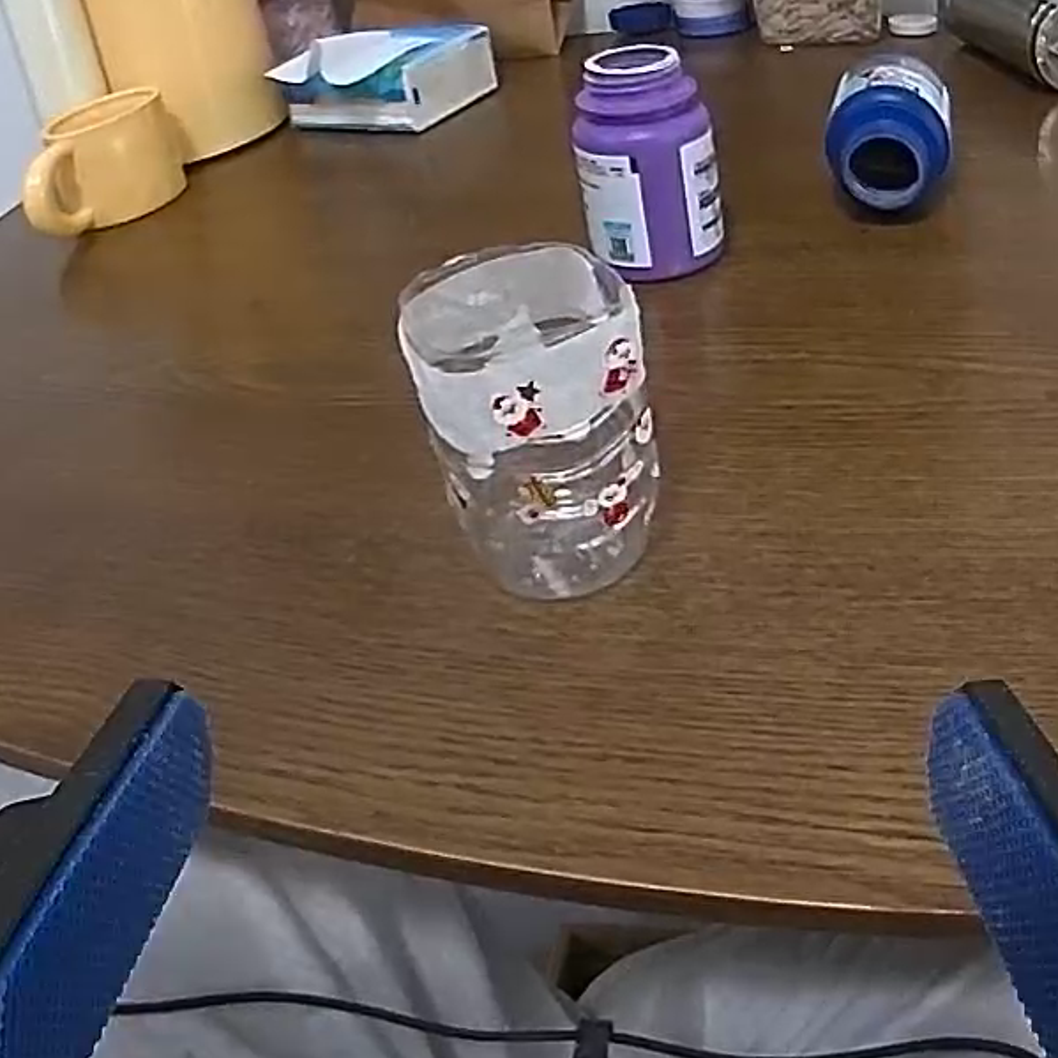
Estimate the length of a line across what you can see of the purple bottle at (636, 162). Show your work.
Real span ≈ 6.4 cm
Opposite edges: (574, 173), (715, 150)
Apparent span = √((715 - 574)² + (173 - 150)²) = 143 px
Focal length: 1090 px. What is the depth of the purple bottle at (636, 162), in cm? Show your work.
Depth = focal length × real span / apparent span = 1090 × 6.4 / 143 = 48.8 cm
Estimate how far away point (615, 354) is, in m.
0.293
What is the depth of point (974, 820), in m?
0.099
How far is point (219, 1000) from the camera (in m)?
0.358
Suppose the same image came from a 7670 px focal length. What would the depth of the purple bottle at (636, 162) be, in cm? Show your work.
Depth = focal length × real span / apparent span = 7670 × 6.4 / 143 = 343.3 cm
